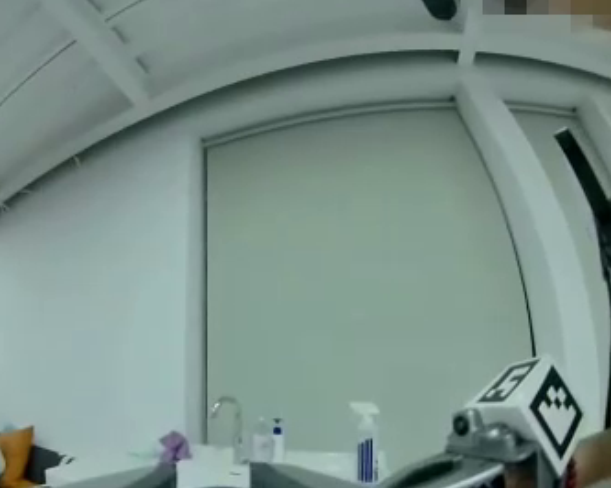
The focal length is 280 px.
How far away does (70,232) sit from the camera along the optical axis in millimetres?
1421

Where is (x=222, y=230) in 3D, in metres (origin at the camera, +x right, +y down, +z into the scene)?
(-0.429, -0.085, 1.462)

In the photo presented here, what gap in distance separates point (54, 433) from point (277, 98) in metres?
2.305

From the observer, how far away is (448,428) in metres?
1.001

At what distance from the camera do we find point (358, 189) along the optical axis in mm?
1503

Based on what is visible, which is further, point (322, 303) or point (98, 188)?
point (98, 188)

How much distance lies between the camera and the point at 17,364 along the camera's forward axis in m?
1.029

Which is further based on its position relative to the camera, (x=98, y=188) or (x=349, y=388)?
(x=98, y=188)

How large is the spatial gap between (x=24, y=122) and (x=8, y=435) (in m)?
2.174

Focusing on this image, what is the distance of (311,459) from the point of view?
78.6 centimetres

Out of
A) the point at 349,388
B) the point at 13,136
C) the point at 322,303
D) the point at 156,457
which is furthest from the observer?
the point at 13,136

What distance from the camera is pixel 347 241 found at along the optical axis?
1.383 meters

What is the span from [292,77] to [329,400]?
175.8cm

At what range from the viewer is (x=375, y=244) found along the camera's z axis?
53.80 inches

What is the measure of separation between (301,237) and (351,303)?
15.66 inches

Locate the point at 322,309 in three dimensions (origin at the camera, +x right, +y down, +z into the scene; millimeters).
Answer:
(80, 284, 1245)

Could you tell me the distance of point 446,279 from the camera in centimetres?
128.0

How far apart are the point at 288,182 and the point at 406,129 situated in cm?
74.8

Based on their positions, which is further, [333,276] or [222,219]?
[222,219]

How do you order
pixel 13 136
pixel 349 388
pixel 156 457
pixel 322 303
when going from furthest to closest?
pixel 13 136
pixel 322 303
pixel 349 388
pixel 156 457

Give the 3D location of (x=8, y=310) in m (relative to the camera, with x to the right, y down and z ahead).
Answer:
(-2.095, 0.326, 1.221)

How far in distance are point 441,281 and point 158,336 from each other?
4.263ft

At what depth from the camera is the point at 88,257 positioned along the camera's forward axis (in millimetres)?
1302
